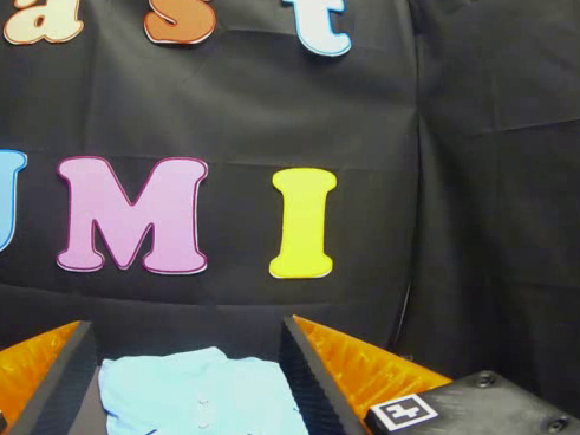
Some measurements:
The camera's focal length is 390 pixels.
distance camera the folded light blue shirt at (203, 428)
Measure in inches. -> Depth: 14.9 inches.
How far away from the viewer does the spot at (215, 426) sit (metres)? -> Estimated at 0.383 metres.
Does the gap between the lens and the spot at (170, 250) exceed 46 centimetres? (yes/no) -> yes
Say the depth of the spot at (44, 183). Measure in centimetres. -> About 77.1 centimetres.
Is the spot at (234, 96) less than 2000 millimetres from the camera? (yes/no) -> yes
